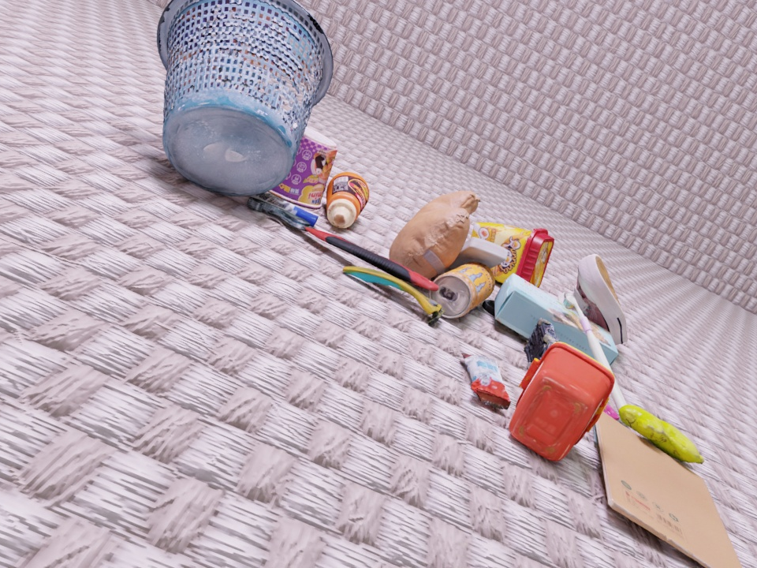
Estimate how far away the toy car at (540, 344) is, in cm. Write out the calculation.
Edges: (552, 325), (525, 354)
Actual size across the view ≈ 4.9 cm
Size in the image = √((552 - 525)² + (354 - 325)²) = 40 px
Focal length ≈ 720 px
Distance = focal length · actual size / size in the image = 720 · 4.9 / 40 = 88.2 cm
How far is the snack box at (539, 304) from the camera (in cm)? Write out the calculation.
Edges: (496, 294), (618, 355)
Actual size across the view ≈ 18.7 cm
Size in the image = √((618 - 496)² + (355 - 294)²) = 136 px
Distance = focal length · actual size / size in the image = 720 · 18.7 / 136 = 99.0 cm
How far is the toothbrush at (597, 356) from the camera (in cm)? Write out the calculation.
Edges: (569, 292), (623, 406)
Actual size across the view ≈ 15.9 cm
Size in the image = √((623 - 569)² + (406 - 292)²) = 126 px
Distance = focal length · actual size / size in the image = 720 · 15.9 / 126 = 90.9 cm
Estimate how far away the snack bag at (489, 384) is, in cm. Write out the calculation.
Edges: (463, 354), (508, 408)
Actual size across the view ≈ 7.2 cm
Size in the image = √((508 - 463)² + (408 - 354)²) = 70 px
Distance = focal length · actual size / size in the image = 720 · 7.2 / 70 = 74.1 cm
